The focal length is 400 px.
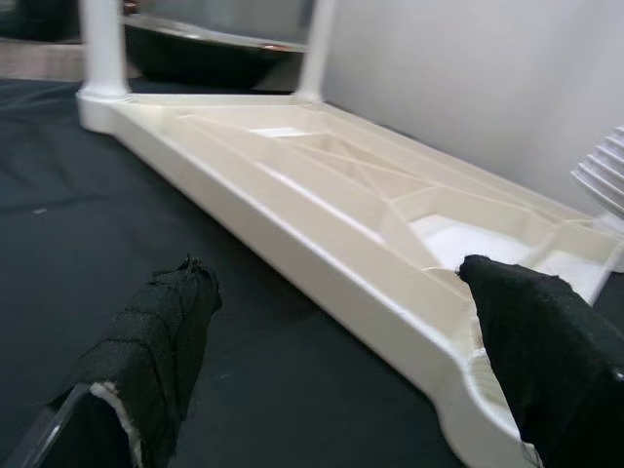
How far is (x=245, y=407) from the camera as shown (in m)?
0.181

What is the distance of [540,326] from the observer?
73mm

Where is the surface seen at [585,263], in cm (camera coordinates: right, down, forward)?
(24.7, 2.4, 35.7)

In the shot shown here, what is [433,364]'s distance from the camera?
0.202 metres

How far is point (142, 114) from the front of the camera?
0.413 m

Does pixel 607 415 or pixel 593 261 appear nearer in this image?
pixel 607 415

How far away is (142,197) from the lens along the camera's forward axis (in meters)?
0.322

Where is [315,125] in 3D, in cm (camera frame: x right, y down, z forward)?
(0.1, -16.4, 57.7)

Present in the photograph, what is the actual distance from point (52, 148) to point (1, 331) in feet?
0.779

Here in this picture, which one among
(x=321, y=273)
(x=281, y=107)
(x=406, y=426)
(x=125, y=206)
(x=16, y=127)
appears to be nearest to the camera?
(x=406, y=426)

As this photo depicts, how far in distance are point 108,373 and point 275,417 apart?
0.448 feet

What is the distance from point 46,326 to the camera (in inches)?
7.75

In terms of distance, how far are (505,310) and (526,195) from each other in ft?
1.426

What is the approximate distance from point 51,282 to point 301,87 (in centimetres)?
51.9

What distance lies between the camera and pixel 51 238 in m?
0.255

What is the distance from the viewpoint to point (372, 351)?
0.748 feet

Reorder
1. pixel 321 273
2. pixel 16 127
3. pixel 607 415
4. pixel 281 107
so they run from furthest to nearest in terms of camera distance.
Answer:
pixel 281 107 → pixel 16 127 → pixel 321 273 → pixel 607 415

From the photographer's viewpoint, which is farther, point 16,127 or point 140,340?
point 16,127

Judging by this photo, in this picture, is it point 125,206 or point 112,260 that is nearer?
point 112,260

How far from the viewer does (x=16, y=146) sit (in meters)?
0.354

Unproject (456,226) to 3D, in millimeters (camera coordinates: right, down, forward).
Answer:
(142, -11, 394)

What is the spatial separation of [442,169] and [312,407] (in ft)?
1.234

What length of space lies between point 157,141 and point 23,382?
247 mm
